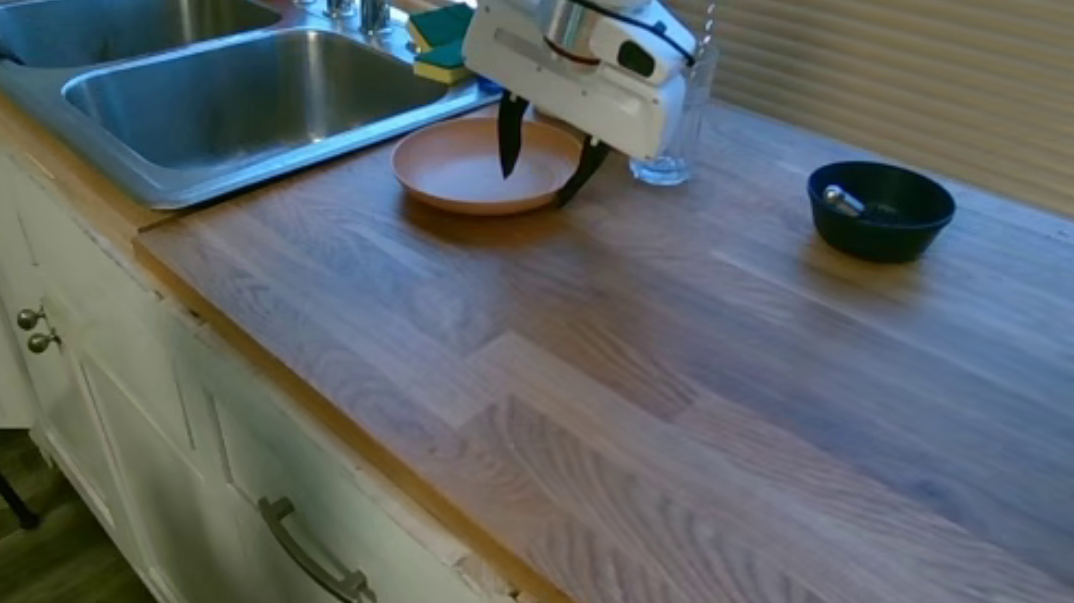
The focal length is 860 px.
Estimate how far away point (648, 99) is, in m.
0.68
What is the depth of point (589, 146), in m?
0.74
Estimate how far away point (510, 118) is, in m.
0.77
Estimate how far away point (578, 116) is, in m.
0.72
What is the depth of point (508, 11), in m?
0.71
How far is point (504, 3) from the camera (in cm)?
70.9
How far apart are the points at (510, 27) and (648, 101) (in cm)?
13.4
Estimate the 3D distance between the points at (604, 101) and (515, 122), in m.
0.10
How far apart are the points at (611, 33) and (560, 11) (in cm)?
4.2
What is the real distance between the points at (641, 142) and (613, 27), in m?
0.10
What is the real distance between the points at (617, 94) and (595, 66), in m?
0.03
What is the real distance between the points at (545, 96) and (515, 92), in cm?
3.6
